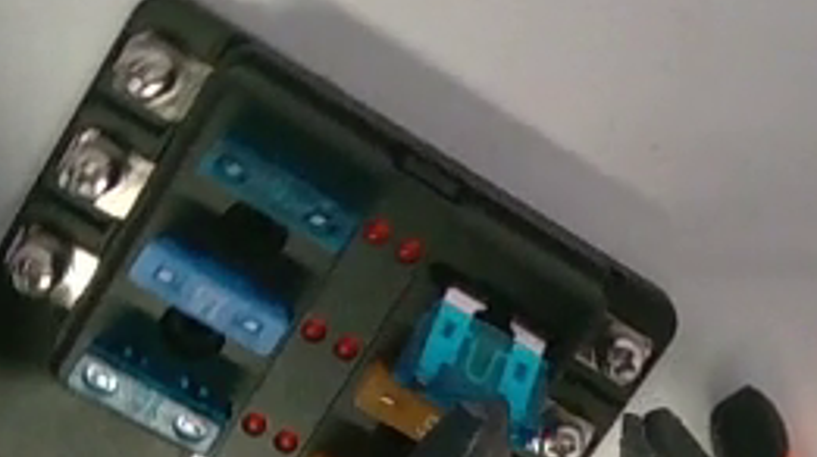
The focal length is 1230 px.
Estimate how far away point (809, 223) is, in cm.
18.0
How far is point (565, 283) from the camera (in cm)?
17.1
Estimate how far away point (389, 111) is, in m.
0.17
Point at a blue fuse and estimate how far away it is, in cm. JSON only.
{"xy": [176, 273], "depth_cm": 16.3}
